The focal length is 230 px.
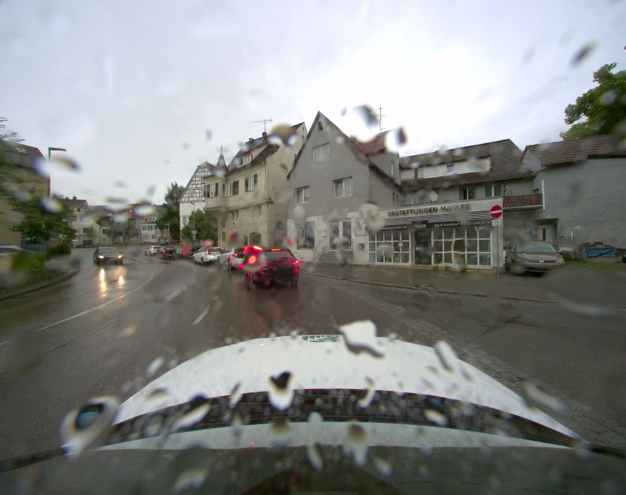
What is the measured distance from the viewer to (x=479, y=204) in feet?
39.9

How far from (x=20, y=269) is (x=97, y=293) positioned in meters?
4.46

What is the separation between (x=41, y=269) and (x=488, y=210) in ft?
72.0

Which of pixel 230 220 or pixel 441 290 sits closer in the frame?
pixel 441 290

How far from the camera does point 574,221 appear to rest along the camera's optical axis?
56.5 feet

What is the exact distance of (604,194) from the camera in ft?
54.1

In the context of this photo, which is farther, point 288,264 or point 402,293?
point 288,264

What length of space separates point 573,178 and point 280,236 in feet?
77.9

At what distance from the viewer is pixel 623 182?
16045mm

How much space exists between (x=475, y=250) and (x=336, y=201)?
9.19 metres

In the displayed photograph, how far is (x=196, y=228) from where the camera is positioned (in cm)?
4246

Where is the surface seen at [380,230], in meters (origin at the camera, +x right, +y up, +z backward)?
(4.09, 1.00, -15.03)

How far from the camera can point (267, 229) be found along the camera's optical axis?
22097mm

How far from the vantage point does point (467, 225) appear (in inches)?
465

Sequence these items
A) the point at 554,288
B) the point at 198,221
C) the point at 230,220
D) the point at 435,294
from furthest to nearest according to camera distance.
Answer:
the point at 198,221 → the point at 230,220 → the point at 554,288 → the point at 435,294

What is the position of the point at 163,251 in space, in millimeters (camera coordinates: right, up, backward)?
(-18942, -714, -28817)

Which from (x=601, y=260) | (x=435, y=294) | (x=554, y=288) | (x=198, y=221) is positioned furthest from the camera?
(x=198, y=221)

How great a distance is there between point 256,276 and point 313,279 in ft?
9.67

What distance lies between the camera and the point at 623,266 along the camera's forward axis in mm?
12913

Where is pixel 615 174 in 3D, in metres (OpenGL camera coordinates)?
(20.65, 4.89, -16.24)

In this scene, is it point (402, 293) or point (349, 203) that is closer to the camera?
point (402, 293)

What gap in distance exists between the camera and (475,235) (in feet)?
41.0

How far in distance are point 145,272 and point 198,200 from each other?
138ft
